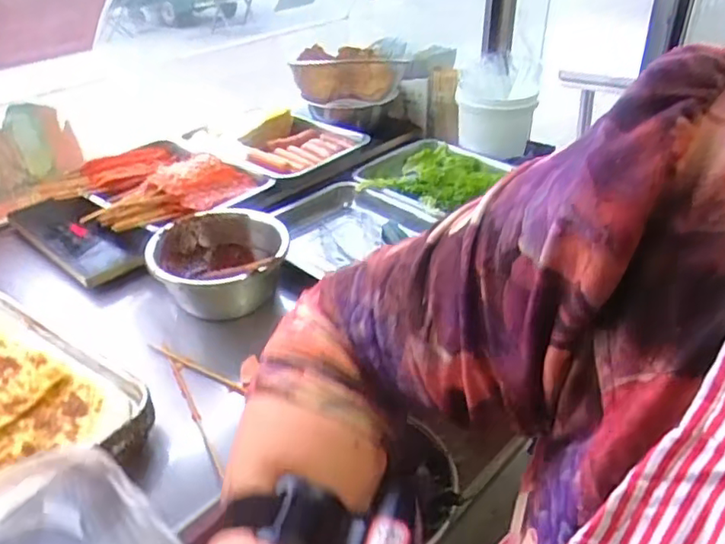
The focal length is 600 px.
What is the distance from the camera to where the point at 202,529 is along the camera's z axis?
0.614 m

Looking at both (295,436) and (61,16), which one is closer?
(295,436)

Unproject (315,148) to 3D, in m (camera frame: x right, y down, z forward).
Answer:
(-0.095, -0.252, 1.232)

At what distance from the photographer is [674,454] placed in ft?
0.651

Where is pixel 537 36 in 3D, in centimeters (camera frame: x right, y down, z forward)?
(40.2, -54.2, 139.2)

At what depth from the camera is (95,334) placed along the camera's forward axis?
0.908 meters

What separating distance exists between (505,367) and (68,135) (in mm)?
1077

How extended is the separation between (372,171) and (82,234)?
1.764 ft

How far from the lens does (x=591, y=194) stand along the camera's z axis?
21.2 centimetres

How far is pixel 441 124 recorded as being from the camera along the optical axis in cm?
142.8

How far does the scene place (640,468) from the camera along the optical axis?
8.12 inches

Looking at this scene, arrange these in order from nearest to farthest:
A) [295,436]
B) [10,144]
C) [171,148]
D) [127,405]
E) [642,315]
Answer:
1. [642,315]
2. [295,436]
3. [127,405]
4. [10,144]
5. [171,148]

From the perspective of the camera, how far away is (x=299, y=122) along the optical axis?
4.325 ft

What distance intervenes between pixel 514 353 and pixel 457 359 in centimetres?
3.9

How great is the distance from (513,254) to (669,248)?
0.065 meters

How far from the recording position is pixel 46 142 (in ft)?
3.553

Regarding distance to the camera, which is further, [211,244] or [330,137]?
[330,137]

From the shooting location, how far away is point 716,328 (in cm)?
19.4

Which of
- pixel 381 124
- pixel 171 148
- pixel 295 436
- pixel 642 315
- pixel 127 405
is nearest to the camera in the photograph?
pixel 642 315

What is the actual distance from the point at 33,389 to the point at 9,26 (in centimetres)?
56.0

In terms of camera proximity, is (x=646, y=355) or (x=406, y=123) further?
(x=406, y=123)

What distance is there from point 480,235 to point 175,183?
32.53 inches

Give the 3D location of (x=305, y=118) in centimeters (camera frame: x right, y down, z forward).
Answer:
(-12.7, -34.0, 133.8)
